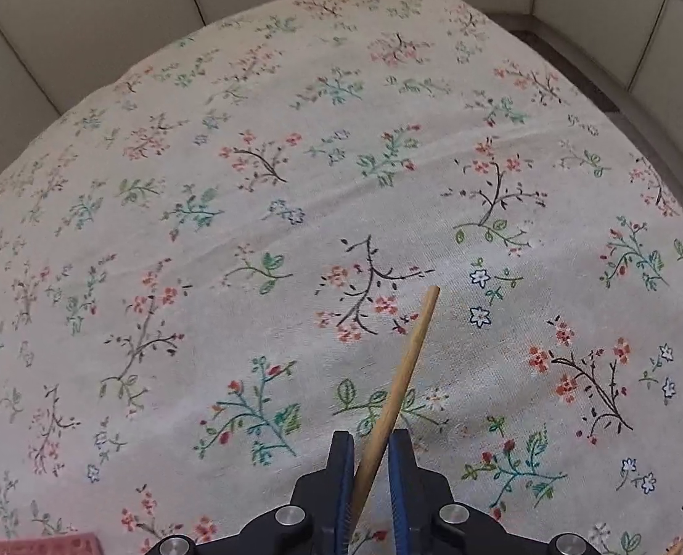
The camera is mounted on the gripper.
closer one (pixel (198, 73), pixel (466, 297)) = pixel (466, 297)
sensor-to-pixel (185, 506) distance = 0.12 meters
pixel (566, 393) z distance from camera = 0.12 meters
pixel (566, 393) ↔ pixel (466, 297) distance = 0.05 meters
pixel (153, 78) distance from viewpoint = 0.27 meters
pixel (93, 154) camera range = 0.24 meters
